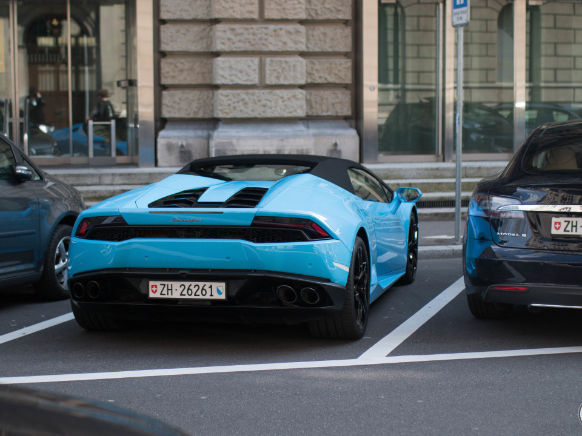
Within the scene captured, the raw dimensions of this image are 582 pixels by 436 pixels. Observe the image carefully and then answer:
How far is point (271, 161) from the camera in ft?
18.8

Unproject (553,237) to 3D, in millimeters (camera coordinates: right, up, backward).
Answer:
(1522, -114, -4712)

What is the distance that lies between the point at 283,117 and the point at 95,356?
27.0 feet

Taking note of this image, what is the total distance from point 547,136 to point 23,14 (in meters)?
10.3

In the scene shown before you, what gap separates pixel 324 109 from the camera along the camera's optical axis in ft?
42.6

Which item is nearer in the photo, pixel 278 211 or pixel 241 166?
pixel 278 211

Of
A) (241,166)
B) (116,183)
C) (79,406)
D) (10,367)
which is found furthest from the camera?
(116,183)

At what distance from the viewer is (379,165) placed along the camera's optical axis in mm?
13028

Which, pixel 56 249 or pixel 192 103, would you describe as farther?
pixel 192 103

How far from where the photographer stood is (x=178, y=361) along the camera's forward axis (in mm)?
4574

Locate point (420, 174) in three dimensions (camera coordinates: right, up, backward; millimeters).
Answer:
(2048, 696, -12818)

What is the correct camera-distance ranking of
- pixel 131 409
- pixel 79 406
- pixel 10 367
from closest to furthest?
pixel 79 406
pixel 131 409
pixel 10 367

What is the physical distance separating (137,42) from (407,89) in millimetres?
4594

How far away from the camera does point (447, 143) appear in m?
13.8

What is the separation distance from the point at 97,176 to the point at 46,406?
1086 cm

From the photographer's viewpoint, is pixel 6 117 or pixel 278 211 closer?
pixel 278 211

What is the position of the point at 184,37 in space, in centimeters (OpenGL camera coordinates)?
(-165, 281, -1253)

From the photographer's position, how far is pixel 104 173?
12.0 metres

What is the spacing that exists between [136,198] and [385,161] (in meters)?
9.09

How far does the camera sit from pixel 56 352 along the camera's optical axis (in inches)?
189

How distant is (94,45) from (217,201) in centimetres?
961

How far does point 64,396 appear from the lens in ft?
5.36

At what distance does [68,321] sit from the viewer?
18.9 feet
